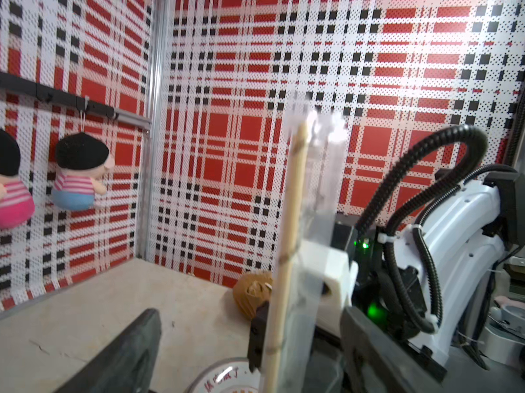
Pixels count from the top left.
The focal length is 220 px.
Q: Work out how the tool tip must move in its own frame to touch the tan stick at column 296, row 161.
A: To get to the tan stick at column 296, row 161: 1.6 centimeters right, 6.3 centimeters up and 0.9 centimeters forward.
